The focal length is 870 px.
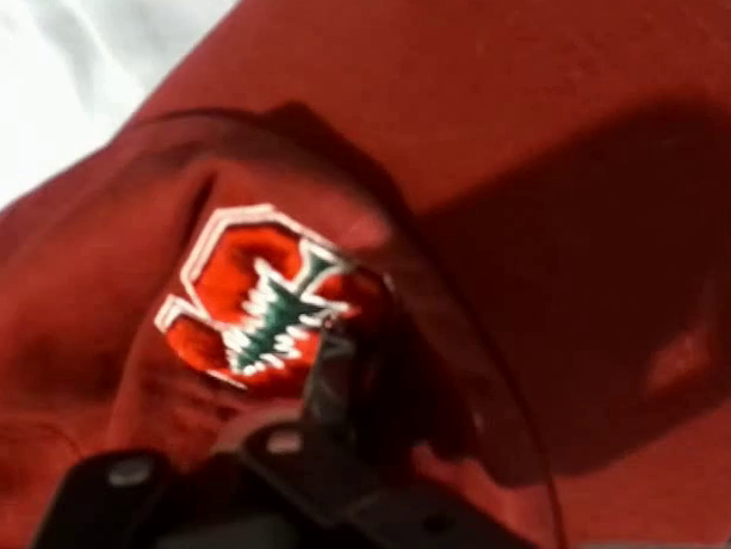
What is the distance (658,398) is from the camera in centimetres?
14.4

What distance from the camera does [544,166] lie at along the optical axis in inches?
5.39

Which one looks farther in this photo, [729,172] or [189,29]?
[189,29]

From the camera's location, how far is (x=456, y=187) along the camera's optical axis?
0.453 ft

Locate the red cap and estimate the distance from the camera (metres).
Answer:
(509,16), 0.136 metres

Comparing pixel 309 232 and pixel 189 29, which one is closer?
pixel 309 232

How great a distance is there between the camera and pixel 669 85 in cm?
13.5

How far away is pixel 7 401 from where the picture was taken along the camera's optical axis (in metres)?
0.154

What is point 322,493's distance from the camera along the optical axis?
104mm

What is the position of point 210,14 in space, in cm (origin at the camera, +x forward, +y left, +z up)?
(20.6, 3.6, 6.0)

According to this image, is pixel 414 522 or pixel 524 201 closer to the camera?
pixel 414 522

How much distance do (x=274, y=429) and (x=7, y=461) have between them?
6.7 centimetres

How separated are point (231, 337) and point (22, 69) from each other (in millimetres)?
147

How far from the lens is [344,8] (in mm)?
141

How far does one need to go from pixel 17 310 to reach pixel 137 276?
0.80 inches

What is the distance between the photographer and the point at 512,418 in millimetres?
138

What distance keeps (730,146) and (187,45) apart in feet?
0.433

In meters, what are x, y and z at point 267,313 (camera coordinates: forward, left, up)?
(0.145, 0.016, -0.006)
